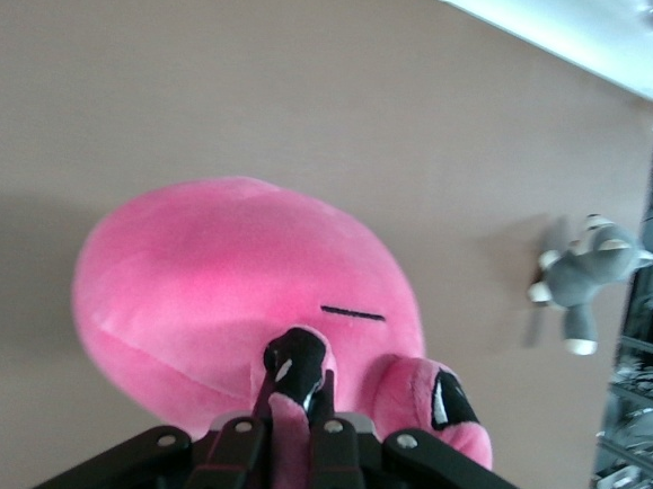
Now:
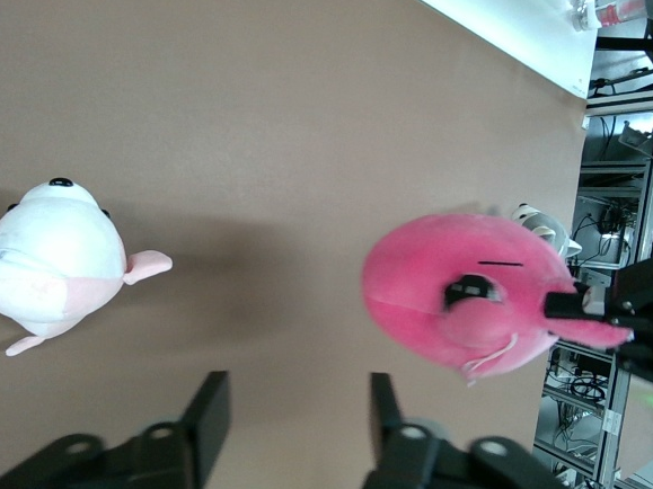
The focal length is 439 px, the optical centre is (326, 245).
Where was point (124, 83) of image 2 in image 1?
[242, 134]
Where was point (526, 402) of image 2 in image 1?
[590, 403]
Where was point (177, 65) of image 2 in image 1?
[284, 113]
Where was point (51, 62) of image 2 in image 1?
[187, 123]
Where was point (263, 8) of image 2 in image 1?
[354, 53]
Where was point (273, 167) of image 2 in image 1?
[362, 195]
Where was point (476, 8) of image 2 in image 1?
[548, 24]
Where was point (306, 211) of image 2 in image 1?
[390, 233]
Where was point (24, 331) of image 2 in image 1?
hidden
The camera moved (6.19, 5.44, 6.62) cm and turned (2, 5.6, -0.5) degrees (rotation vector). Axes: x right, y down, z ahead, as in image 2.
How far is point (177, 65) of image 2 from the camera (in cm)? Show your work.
In image 1: (284, 113)
Lens distortion: small
Corrected for the turn = (284, 113) rotated by (-2, -5.6, 0.5) degrees = (242, 127)
Shift in x = 242 - 177 = 65 px
Pixels from centre = 242 - 326 = -84 px
Depth = (focal length × move right - pixels from centre × move ahead) / shift = (439 × 6.19 - (-84) × 6.62) / 65 = (2717.41 - (-556.08)) / 65 = 3273.49 / 65 = 50.4 cm
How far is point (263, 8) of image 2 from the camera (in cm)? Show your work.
In image 1: (354, 53)
Lens distortion: small
Corrected for the turn = (354, 53) rotated by (-2, -5.6, 0.5) degrees = (313, 71)
Shift in y = 71 - 8 = 63 px
Pixels from centre = 71 - 245 = -174 px
Depth = (focal length × move down - pixels from centre × move ahead) / shift = (439 × 5.44 - (-174) × 6.62) / 63 = (2388.16 - (-1151.88)) / 63 = 3540.04 / 63 = 56.2 cm
